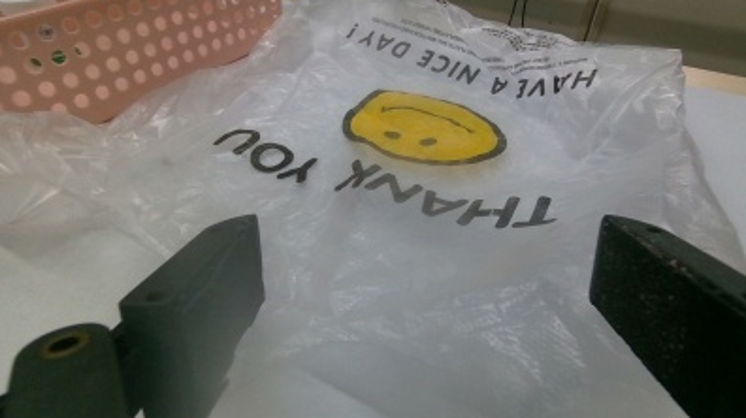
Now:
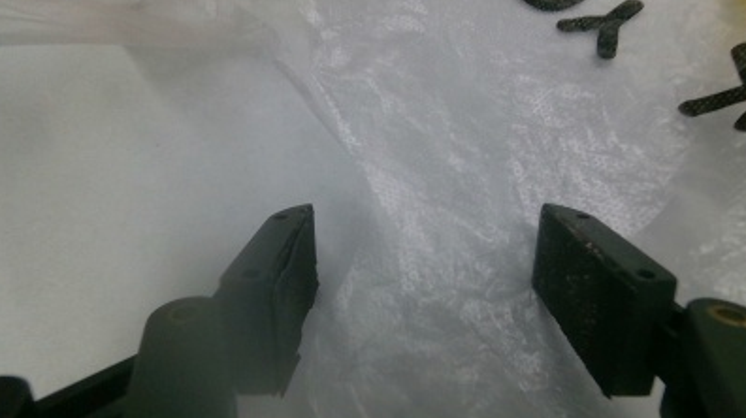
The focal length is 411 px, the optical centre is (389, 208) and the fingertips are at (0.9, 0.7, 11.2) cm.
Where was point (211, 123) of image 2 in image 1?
[74, 270]
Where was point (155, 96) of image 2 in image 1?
[27, 265]
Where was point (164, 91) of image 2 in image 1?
[34, 261]
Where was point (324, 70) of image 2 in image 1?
[146, 223]
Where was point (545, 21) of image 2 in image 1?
[270, 176]
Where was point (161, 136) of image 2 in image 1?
[33, 287]
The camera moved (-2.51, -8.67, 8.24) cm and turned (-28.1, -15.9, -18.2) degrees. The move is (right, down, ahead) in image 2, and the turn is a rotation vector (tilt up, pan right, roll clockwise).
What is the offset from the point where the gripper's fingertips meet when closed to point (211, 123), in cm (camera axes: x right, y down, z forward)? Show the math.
In image 1: (74, 270)
Lens distortion: small
Corrected for the turn = (74, 270) rotated by (28.1, 15.9, 18.2) degrees = (234, -11)
Shift in y = -11 - 123 = -134 px
Pixels from centre = -11 - 208 = -219 px
Depth = (focal length × move down - pixels from centre × move ahead) / shift = (411 × (-8.67) - (-219) × 8.24) / (-134) = (-3563.37 - (-1804.56)) / (-134) = -1758.81 / (-134) = 13.1 cm
Right of the camera = (x - centre x) × depth / focal length = (211 - 389) × 13.1 / 411 = -5.7 cm
Down from the camera = (y - centre y) × depth / focal length = (123 - 208) × 13.1 / 411 = -2.7 cm
From the fingertips = (right, down, depth) - fingertips = (-5.7, -2.7, 13.1) - (0.9, 0.7, 11.2) = (-6.6, -3.4, 1.9) cm
If I closed now, would that point be between the fingertips? no
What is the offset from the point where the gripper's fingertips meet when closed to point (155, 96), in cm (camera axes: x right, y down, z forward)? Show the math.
In image 1: (27, 265)
Lens distortion: small
Corrected for the turn = (27, 265) rotated by (28.1, 15.9, 18.2) degrees = (197, -27)
Shift in y = -27 - 96 = -123 px
Pixels from centre = -27 - 208 = -235 px
Depth = (focal length × move down - pixels from centre × move ahead) / shift = (411 × (-8.67) - (-235) × 8.24) / (-123) = (-3563.37 - (-1936.4)) / (-123) = -1626.97 / (-123) = 13.2 cm
Right of the camera = (x - centre x) × depth / focal length = (155 - 389) × 13.2 / 411 = -7.5 cm
Down from the camera = (y - centre y) × depth / focal length = (96 - 208) × 13.2 / 411 = -3.6 cm
From the fingertips = (right, down, depth) - fingertips = (-7.5, -3.6, 13.2) - (0.9, 0.7, 11.2) = (-8.4, -4.3, 2.0) cm
If I closed now, would that point be between the fingertips? no
